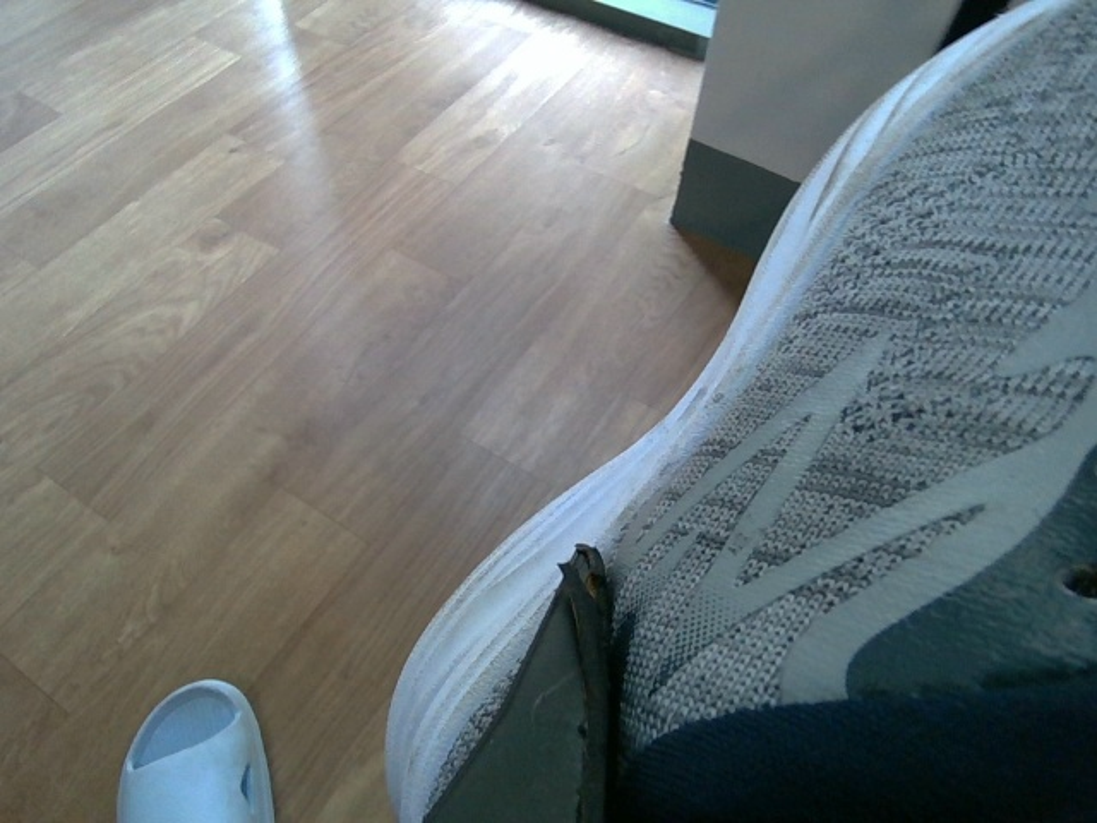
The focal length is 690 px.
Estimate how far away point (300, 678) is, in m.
0.520
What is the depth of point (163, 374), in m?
0.684
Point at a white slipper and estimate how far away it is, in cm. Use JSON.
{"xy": [187, 755], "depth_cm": 46.7}
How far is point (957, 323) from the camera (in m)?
0.089
